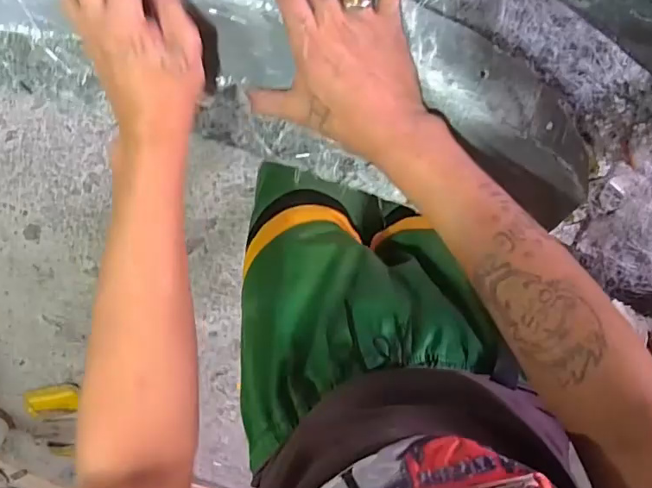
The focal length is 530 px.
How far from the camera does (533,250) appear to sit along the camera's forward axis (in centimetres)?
31.5

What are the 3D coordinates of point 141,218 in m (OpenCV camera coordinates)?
(-0.116, -0.017, 0.323)

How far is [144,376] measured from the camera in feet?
1.004

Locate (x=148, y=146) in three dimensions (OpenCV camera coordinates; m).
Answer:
(-0.112, -0.064, 0.325)

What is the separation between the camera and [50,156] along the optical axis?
1314 millimetres

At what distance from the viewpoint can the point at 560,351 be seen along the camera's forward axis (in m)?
0.286

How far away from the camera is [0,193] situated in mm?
1372

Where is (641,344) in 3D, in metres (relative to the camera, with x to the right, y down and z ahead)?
(0.189, 0.051, 0.267)

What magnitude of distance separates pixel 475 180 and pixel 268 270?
32.7 cm

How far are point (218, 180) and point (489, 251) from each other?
1097mm

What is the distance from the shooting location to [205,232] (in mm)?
1416

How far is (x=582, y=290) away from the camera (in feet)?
0.968

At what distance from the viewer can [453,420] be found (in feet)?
1.069

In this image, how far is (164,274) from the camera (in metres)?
0.325

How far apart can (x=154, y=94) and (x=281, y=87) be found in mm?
99
